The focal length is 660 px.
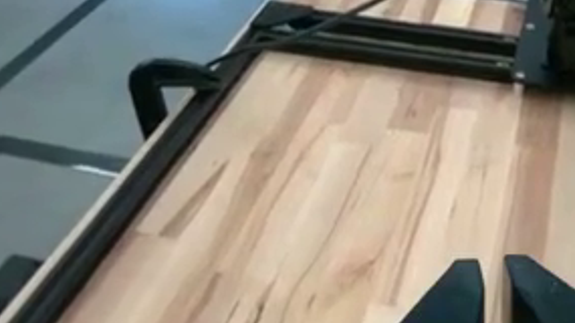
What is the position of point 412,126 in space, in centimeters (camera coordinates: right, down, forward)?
(13.0, -3.7, 67.0)

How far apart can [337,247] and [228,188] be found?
128mm

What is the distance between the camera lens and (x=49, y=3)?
9.313 ft

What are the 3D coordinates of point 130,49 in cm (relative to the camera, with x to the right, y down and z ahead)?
(-54.4, -40.1, 251.6)

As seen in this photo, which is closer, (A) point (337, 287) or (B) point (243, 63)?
(A) point (337, 287)

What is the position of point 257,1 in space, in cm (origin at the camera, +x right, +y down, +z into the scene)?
(-10.7, -63.9, 269.7)

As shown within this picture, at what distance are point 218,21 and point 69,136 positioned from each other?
0.753 meters

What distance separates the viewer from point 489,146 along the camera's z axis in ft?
2.069

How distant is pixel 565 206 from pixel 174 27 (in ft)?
7.270

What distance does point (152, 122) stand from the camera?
76.9 cm

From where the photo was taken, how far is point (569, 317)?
7.5cm

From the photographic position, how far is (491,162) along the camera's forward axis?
0.613 metres

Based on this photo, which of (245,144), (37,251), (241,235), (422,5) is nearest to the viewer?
(241,235)

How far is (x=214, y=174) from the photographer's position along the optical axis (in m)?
0.648

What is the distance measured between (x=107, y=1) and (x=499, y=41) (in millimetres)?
2327

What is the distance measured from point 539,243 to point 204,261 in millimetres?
283

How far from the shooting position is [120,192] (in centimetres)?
62.7

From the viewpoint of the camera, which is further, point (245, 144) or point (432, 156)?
point (245, 144)

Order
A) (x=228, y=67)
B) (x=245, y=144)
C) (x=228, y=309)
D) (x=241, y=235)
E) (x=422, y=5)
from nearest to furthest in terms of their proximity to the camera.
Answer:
(x=228, y=309) → (x=241, y=235) → (x=245, y=144) → (x=228, y=67) → (x=422, y=5)

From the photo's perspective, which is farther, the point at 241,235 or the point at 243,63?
the point at 243,63

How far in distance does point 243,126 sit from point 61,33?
7.022ft

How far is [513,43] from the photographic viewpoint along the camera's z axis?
0.738 metres

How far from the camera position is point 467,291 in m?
0.086
